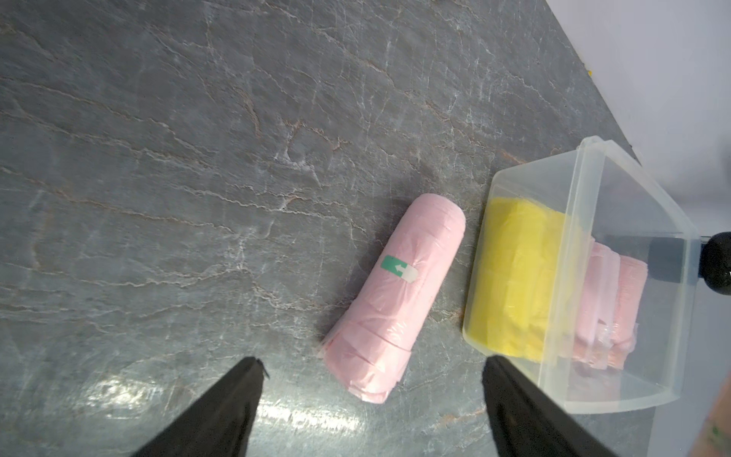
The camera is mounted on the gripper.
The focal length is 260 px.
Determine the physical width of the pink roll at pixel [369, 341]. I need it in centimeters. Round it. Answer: About 5 cm
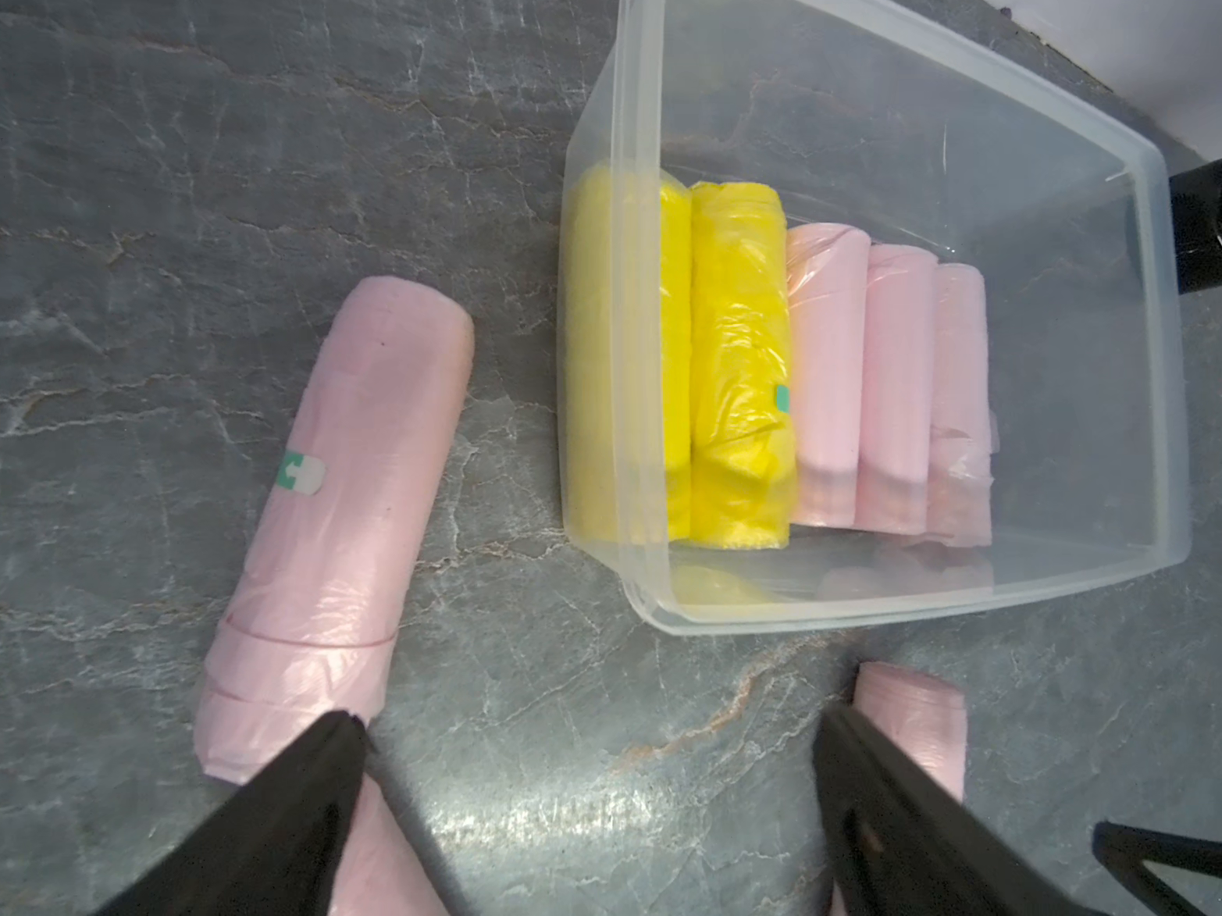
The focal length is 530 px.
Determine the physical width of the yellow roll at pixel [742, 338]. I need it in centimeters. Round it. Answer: About 4 cm
